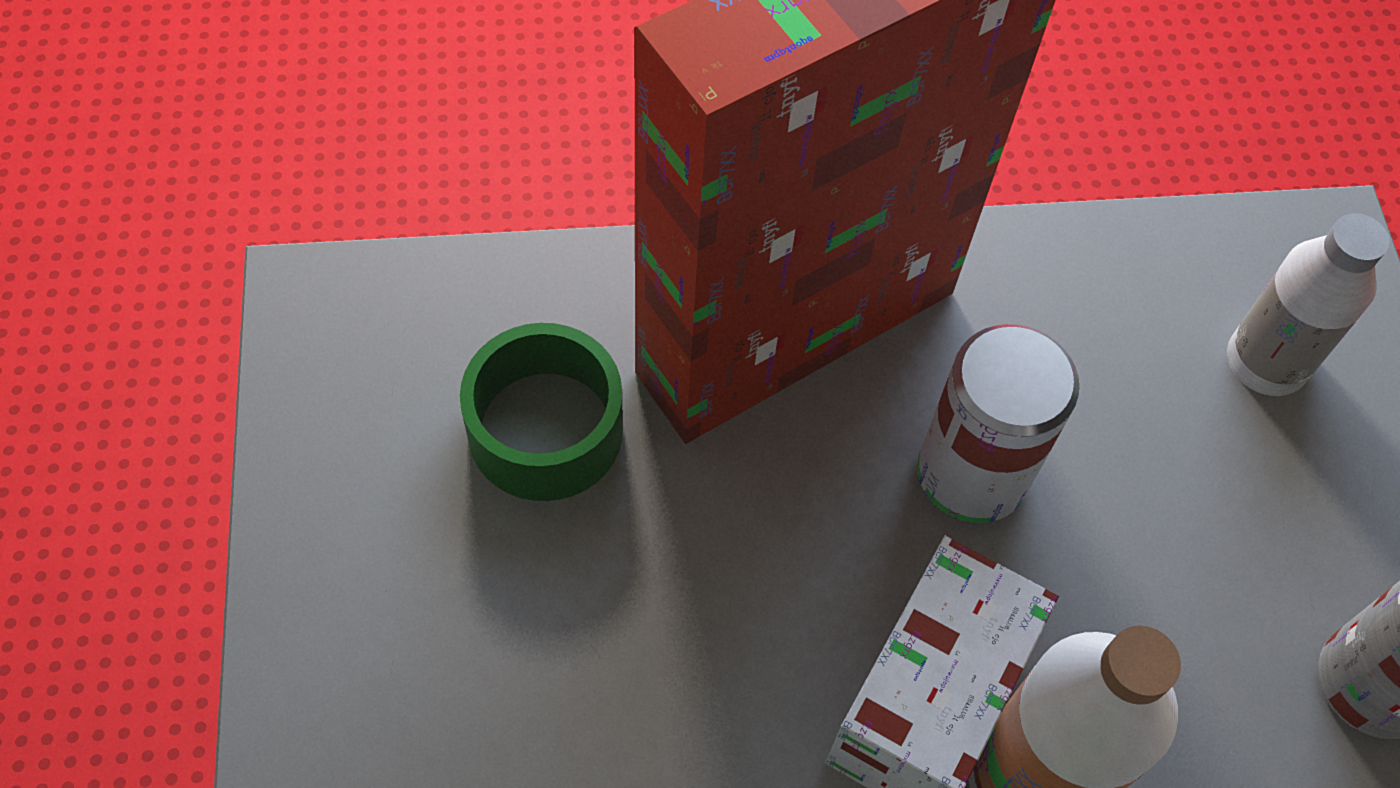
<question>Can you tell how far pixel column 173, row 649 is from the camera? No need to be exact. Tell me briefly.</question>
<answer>Its depth is about 1484 mm.</answer>
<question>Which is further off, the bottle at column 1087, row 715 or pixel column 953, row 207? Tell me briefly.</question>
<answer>Pixel column 953, row 207, by depth.</answer>
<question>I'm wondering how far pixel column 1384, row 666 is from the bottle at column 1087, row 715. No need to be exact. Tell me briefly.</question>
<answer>It's about 215 mm.</answer>
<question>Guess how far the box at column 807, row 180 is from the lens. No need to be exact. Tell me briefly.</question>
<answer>720 mm, roughly.</answer>
